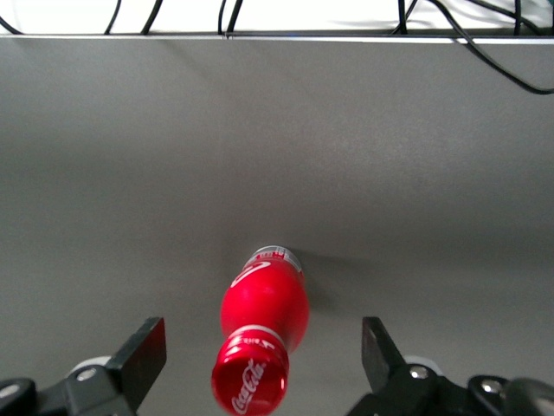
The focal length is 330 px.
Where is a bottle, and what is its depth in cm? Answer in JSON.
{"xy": [264, 307], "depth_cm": 16.6}
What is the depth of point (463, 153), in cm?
29.6
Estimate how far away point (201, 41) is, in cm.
29.3
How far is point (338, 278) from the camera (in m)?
0.30
